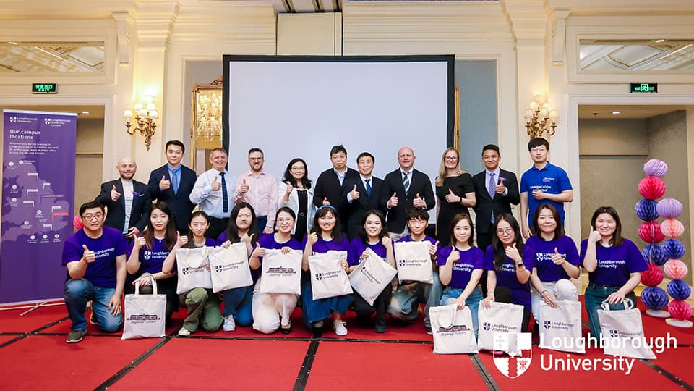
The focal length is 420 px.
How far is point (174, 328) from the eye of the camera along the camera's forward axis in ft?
10.6

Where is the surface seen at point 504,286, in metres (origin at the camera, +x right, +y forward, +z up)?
(1.13, 3.00, -0.65)

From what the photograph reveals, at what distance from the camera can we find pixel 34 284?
13.4 ft

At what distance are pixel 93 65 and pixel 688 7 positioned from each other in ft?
23.0

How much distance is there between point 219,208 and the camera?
3.91 m

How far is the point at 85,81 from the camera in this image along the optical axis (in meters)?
5.02

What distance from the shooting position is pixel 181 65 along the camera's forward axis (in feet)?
17.0

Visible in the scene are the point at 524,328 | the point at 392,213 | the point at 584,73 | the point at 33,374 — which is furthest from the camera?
the point at 584,73

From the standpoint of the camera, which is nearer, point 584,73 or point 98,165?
point 584,73

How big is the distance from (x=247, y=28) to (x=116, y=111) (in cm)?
186

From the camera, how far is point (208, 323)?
123 inches

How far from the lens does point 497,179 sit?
3803 mm

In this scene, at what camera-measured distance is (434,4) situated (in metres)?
5.10

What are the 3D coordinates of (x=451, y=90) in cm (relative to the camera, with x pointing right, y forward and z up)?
(119, 478, 120)

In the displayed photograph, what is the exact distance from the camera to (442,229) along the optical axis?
3863mm

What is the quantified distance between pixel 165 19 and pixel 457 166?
152 inches

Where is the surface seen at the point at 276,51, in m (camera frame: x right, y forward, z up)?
(-0.87, 5.17, 1.78)

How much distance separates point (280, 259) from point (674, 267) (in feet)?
10.9

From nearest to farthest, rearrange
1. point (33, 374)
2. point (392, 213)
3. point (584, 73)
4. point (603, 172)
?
point (33, 374), point (392, 213), point (584, 73), point (603, 172)

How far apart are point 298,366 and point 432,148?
3078mm

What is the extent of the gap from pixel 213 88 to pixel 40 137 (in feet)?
6.18

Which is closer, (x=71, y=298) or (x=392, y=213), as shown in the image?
(x=71, y=298)

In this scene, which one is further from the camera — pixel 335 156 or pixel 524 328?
pixel 335 156
